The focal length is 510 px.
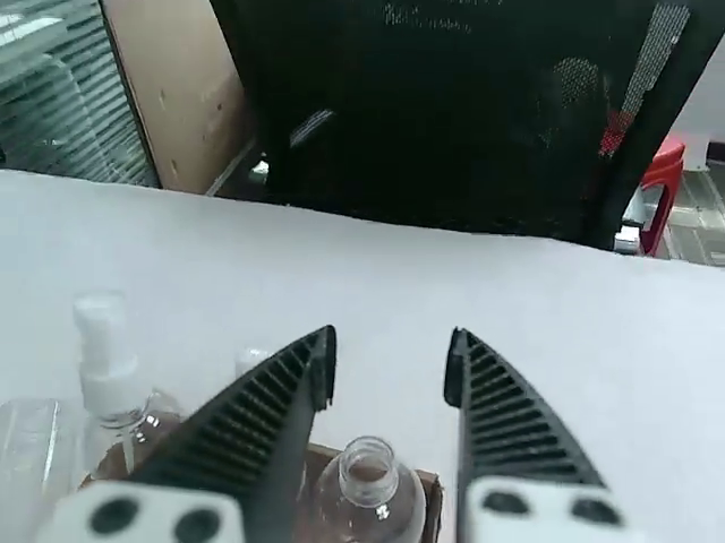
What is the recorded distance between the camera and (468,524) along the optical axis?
0.073m

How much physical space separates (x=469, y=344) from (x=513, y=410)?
0.029 metres

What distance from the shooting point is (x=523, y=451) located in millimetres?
88

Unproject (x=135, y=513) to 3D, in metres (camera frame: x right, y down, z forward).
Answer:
(-0.033, 0.034, 0.072)

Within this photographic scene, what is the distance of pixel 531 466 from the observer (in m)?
0.085

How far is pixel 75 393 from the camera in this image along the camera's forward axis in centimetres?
38.4

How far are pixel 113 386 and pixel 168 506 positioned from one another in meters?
0.147

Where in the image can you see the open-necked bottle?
(365,484)

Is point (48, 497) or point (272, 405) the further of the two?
point (48, 497)

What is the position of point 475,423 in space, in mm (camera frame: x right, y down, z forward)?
(19, 28, 95)

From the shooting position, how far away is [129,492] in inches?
2.94

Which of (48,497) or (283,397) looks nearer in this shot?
(283,397)

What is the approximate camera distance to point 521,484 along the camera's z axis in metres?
0.077

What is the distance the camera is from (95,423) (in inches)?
8.27

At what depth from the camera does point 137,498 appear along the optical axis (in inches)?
2.90

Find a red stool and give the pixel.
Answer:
(670,170)

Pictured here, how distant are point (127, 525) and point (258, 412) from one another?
1.30 inches

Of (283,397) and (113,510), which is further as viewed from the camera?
(283,397)

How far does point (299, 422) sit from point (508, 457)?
46 mm

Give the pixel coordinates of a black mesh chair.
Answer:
[452,112]
